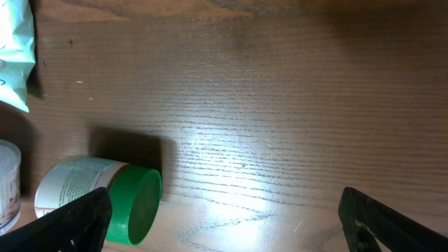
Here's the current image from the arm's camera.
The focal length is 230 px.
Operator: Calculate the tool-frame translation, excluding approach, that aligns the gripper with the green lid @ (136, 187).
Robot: 7.0 cm left / 5.1 cm down
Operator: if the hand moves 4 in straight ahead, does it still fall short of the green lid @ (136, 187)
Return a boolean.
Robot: false
